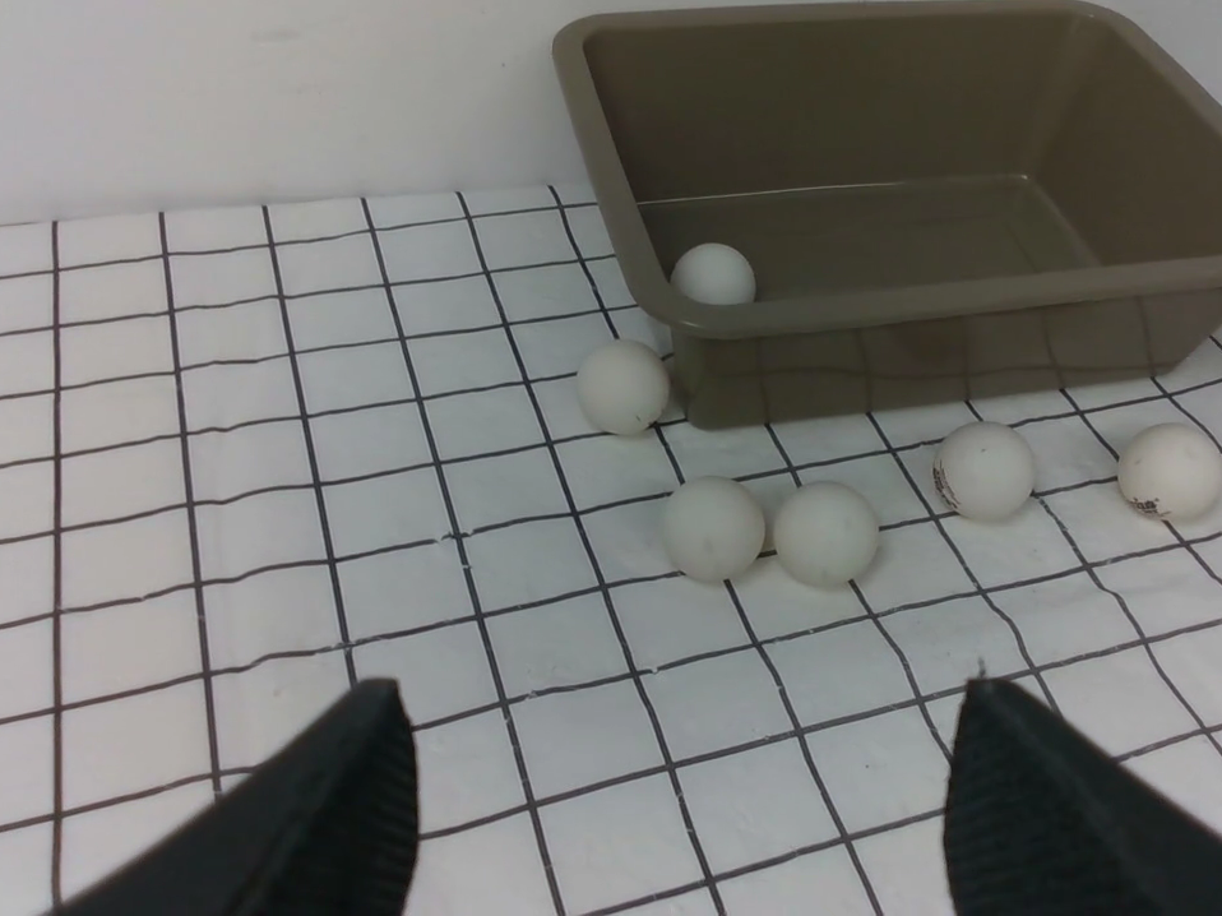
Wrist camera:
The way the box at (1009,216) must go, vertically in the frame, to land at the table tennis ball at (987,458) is down.
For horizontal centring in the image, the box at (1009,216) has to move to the left.
